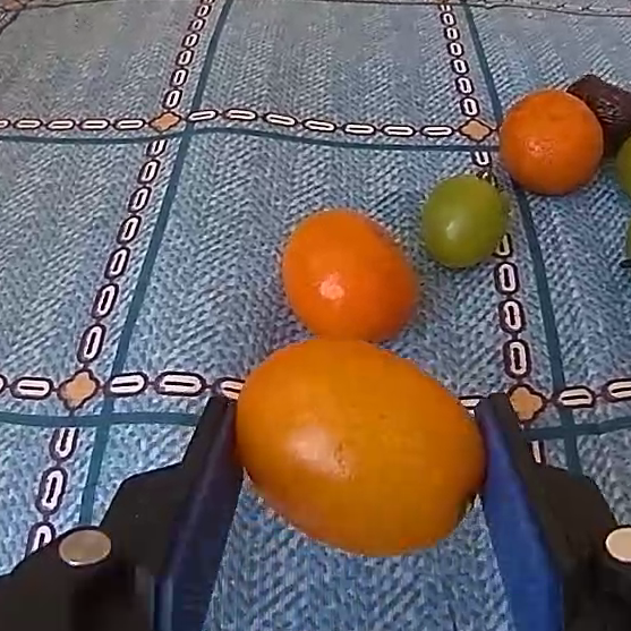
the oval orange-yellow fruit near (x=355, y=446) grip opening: 4.2 centimetres
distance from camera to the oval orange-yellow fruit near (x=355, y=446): 10.3 centimetres
